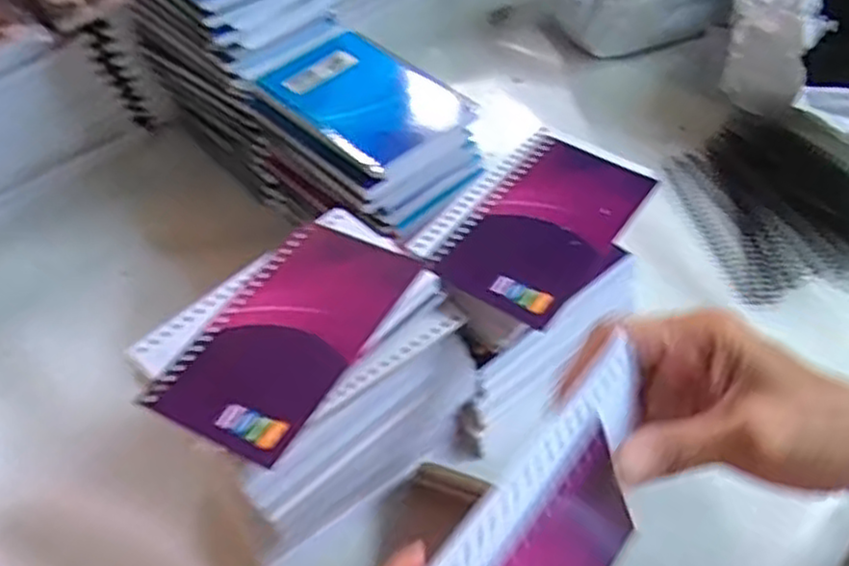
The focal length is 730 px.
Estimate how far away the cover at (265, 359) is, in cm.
35.8
